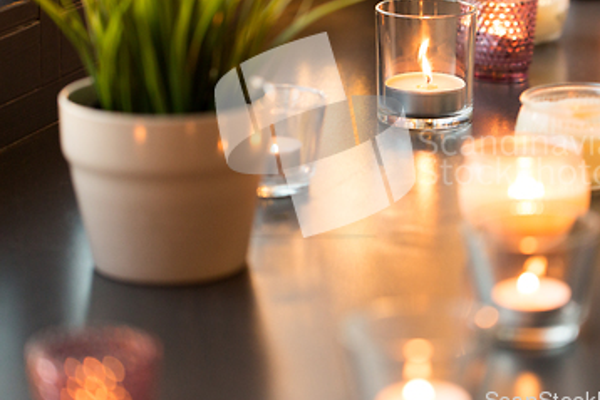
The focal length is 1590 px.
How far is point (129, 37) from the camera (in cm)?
75.1
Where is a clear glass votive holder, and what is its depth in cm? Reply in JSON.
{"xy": [537, 283], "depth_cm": 72.9}
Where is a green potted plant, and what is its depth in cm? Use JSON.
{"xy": [166, 91], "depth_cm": 76.0}
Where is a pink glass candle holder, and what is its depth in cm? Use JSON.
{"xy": [503, 34], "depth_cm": 111.0}
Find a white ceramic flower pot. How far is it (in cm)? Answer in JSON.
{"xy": [155, 193], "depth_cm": 75.7}
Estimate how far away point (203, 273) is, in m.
0.785
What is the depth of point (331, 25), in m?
1.268
